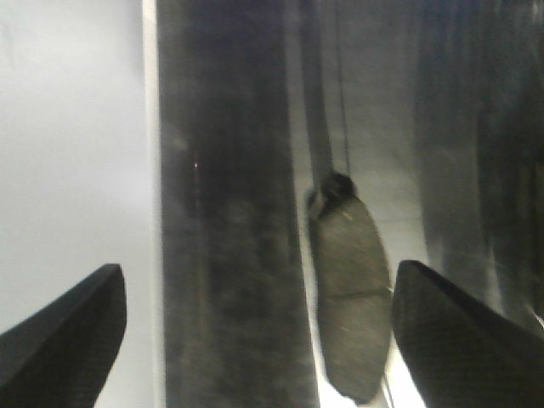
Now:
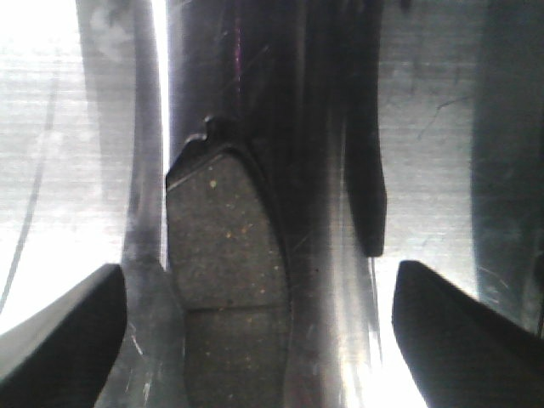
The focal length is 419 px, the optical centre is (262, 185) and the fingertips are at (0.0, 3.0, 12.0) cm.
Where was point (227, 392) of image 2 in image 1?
[358, 357]
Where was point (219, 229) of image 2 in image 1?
[350, 243]
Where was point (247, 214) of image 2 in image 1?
[366, 232]
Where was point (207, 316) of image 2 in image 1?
[343, 301]
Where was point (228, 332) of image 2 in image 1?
[356, 312]
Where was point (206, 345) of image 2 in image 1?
[343, 322]
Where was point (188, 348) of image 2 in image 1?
[332, 326]
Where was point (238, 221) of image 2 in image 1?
[362, 238]
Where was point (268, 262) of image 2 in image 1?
[379, 261]
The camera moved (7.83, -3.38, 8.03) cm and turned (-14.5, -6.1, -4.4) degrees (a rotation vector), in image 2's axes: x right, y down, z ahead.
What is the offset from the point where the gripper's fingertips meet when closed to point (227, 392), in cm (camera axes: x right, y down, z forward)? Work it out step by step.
In image 1: (358, 357)
Lens distortion: small
Corrected for the turn = (358, 357) rotated by (14.5, 6.1, 4.4) degrees = (389, 254)
Disparity in x = 389 - 227 = 162 px
Pixels from centre = 389 - 262 = 127 px
Depth = (focal length * move right - pixels from centre * move ahead) / disparity = (419 * 7.83 - 127 * 8.03) / 162 = (3280.77 - 1019.81) / 162 = 2260.96 / 162 = 14.0 cm
Right of the camera = (x - centre x) * depth / focal length = (227 - 262) * 14.0 / 419 = -1.2 cm
Down from the camera = (y - centre y) * depth / focal length = (392 - 185) * 14.0 / 419 = 6.9 cm
From the fingertips = (right, down, depth) - fingertips = (-1.2, 6.9, 14.0) - (0.0, 3.0, 12.0) = (-1.2, 3.9, 2.0) cm
Would closing now pinch that exact spot? no
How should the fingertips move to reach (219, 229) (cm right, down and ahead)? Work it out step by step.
In image 1: (350, 243)
Lens distortion: small
Corrected for the turn = (350, 243) rotated by (14.5, 6.1, 4.4) degrees = (397, 145)
Disparity in x = 397 - 219 = 178 px
Pixels from centre = 397 - 262 = 135 px
Depth = (focal length * move right - pixels from centre * move ahead) / disparity = (419 * 7.83 - 135 * 8.03) / 178 = (3280.77 - 1084.05) / 178 = 2196.72 / 178 = 12.3 cm
Right of the camera = (x - centre x) * depth / focal length = (219 - 262) * 12.3 / 419 = -1.3 cm
Down from the camera = (y - centre y) * depth / focal length = (229 - 185) * 12.3 / 419 = 1.3 cm
From the fingertips = (right, down, depth) - fingertips = (-1.3, 1.3, 12.3) - (0.0, 3.0, 12.0) = (-1.3, -1.7, 0.3) cm
Would closing now pinch that exact spot? maybe
